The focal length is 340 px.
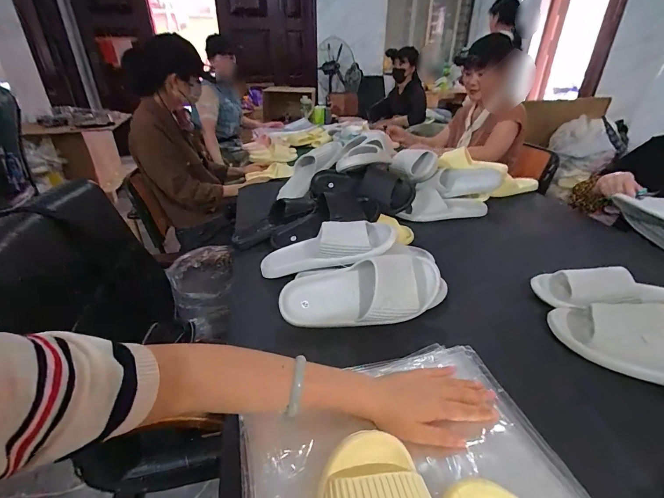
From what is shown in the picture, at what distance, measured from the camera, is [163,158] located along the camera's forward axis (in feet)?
4.186

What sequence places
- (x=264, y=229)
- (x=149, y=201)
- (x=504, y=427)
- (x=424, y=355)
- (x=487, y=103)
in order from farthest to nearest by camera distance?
(x=487, y=103)
(x=149, y=201)
(x=264, y=229)
(x=424, y=355)
(x=504, y=427)

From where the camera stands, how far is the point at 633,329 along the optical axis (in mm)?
499

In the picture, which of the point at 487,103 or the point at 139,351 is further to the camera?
the point at 487,103

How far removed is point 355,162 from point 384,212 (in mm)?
151

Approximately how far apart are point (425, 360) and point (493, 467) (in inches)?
5.65

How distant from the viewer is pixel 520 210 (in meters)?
1.112

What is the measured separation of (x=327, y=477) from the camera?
32.6cm

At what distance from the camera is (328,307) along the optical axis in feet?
1.872

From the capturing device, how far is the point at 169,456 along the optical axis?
2.402 feet

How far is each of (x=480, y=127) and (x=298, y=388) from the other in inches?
71.25

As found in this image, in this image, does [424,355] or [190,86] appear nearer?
[424,355]

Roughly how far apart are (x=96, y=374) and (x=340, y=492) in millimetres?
232

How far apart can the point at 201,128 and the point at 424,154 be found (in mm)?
1697

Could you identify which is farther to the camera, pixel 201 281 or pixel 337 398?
pixel 201 281

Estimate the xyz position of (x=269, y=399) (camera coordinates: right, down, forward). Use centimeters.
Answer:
(-7.0, 16.8, 37.8)

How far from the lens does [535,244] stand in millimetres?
1012

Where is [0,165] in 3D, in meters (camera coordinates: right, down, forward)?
(-1.986, -0.503, 2.010)

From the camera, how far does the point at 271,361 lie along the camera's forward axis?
1.300 feet

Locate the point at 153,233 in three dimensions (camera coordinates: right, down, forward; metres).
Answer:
(-0.782, -0.069, 1.473)

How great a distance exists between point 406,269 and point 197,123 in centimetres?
208.6

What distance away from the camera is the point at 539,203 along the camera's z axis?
116.2 centimetres

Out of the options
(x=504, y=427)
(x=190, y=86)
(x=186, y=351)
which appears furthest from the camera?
(x=190, y=86)
